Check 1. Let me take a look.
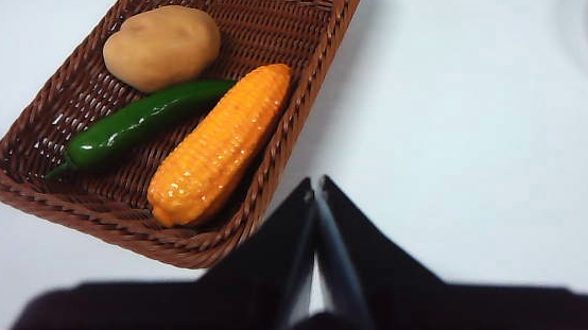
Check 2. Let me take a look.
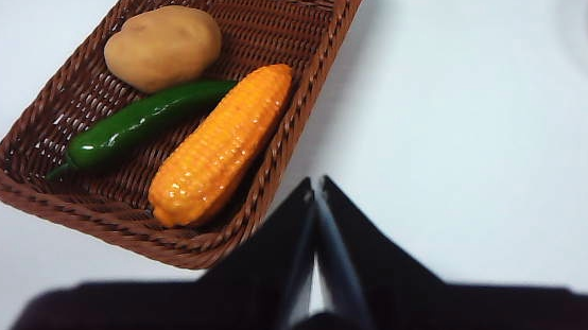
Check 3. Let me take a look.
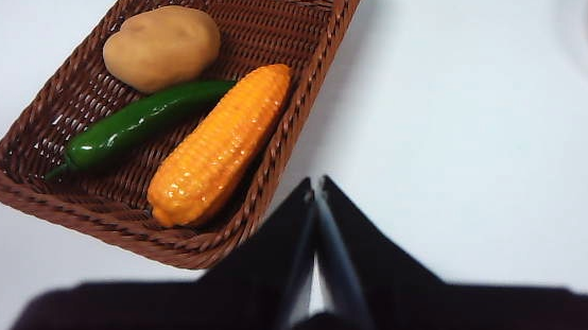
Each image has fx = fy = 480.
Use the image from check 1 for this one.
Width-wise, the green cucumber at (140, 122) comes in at 27 millimeters.
